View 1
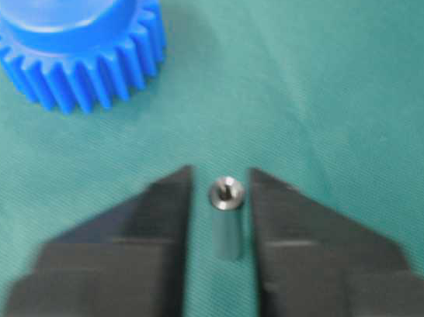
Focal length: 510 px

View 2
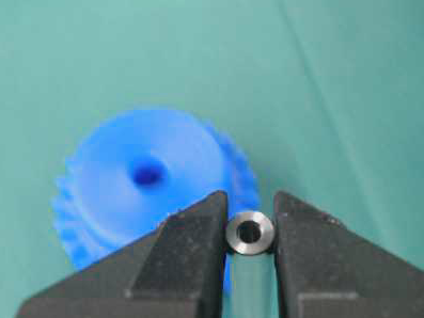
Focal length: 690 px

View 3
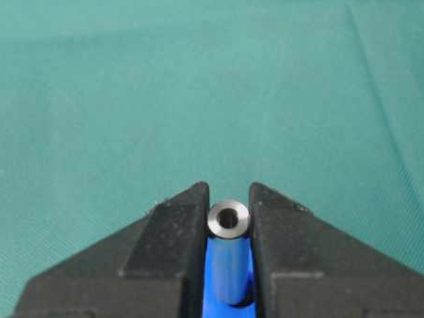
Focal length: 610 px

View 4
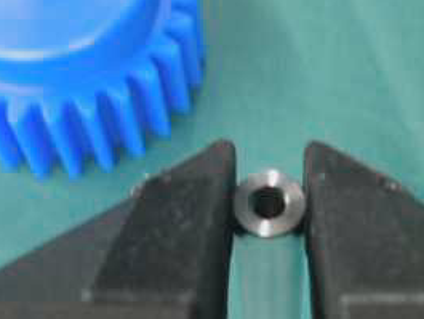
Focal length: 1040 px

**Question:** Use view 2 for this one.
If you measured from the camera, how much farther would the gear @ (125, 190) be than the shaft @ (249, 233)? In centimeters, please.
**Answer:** Along the optical axis, the gear @ (125, 190) is offset behind the shaft @ (249, 233) by 11.1 cm.

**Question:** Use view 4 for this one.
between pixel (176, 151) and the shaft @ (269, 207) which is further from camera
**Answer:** Between the shaft @ (269, 207) and pixel (176, 151), the one that lies farther from the camera is pixel (176, 151).

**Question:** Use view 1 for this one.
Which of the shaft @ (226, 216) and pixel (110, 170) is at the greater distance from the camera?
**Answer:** In terms of distance to the camera, between the shaft @ (226, 216) and pixel (110, 170) the larger belongs to pixel (110, 170).

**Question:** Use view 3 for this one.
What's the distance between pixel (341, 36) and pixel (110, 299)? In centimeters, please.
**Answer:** The Euclidean distance from pixel (341, 36) to pixel (110, 299) measures 25.8 cm.

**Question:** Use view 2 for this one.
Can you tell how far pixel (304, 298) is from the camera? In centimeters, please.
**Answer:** The estimated depth of pixel (304, 298) from the camera is 9.9 cm.

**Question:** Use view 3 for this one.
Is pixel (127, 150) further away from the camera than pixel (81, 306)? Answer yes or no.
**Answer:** yes

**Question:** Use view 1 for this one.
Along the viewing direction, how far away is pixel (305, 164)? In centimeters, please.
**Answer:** From the look of it, pixel (305, 164) is 21.6 cm from the camera.

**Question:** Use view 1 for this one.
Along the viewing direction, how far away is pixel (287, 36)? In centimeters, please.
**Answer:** Measured from the camera, pixel (287, 36) is 25.4 cm away.

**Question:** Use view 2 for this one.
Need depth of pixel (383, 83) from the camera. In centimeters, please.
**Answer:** Along the camera's viewing axis, pixel (383, 83) is 33.1 cm out.

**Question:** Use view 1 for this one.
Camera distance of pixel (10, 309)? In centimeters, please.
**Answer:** Along the camera's viewing axis, pixel (10, 309) is 7.9 cm out.

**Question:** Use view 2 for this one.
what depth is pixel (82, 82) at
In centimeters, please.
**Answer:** The distance between the lens and pixel (82, 82) is 34.5 cm.

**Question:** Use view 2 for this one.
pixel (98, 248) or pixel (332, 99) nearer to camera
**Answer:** Of pixel (98, 248) and pixel (332, 99), the shallower in depth is pixel (98, 248).

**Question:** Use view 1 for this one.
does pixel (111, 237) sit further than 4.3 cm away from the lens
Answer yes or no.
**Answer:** yes

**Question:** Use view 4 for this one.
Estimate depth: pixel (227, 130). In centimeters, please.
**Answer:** The distance from the camera to pixel (227, 130) comes out to 29.6 cm.

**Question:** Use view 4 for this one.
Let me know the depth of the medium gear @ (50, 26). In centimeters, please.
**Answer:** The depth of the medium gear @ (50, 26) is 26.4 cm.

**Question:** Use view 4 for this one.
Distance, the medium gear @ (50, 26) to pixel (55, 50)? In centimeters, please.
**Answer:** The Euclidean distance from the medium gear @ (50, 26) to pixel (55, 50) measures 0.8 cm.

